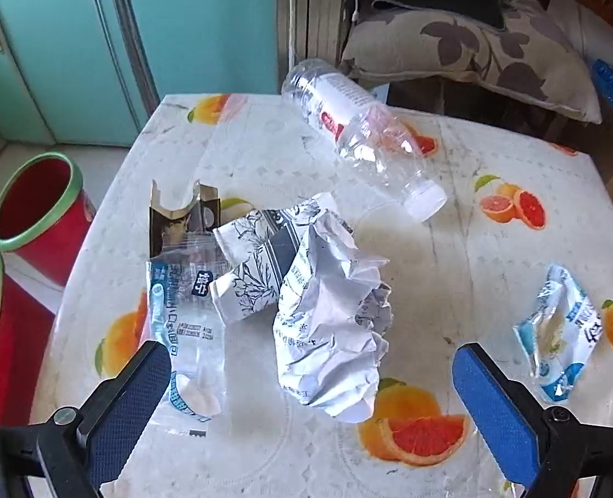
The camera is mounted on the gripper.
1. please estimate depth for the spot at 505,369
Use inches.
7.6
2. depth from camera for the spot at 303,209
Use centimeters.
19.7
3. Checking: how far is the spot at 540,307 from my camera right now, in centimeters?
19.9
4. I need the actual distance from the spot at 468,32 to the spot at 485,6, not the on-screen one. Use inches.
6.0
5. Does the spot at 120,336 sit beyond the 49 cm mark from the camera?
No.
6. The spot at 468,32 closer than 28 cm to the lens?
No.
